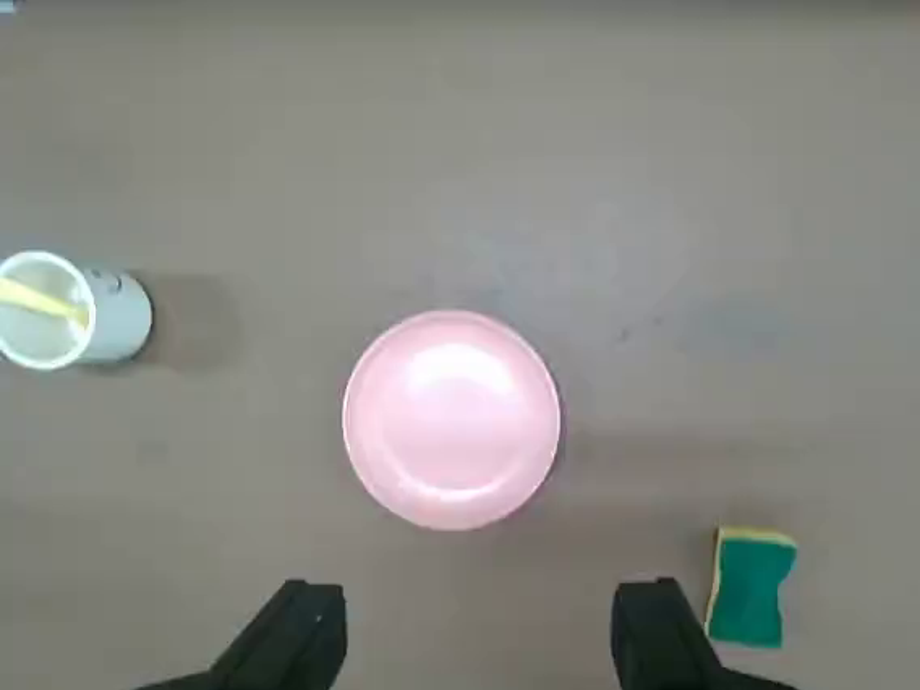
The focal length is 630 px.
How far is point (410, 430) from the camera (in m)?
0.59
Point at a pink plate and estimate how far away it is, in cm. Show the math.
Location: (451, 413)
Endpoints: (451, 311), (451, 528)
Size in pixels = 528 - 311 = 217 px
True size ≈ 20.0 cm
Depth = focal length × true size / size in pixels = 630 × 20.0 / 217 = 58.1 cm
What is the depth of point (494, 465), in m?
0.59
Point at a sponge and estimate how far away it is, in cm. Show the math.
Location: (753, 559)
Endpoints: (743, 643), (758, 531)
Size in pixels = √((758 - 743)² + (643 - 531)²) = 113 px
True size ≈ 10.2 cm
Depth = focal length × true size / size in pixels = 630 × 10.2 / 113 = 56.9 cm
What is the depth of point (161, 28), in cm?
58.0
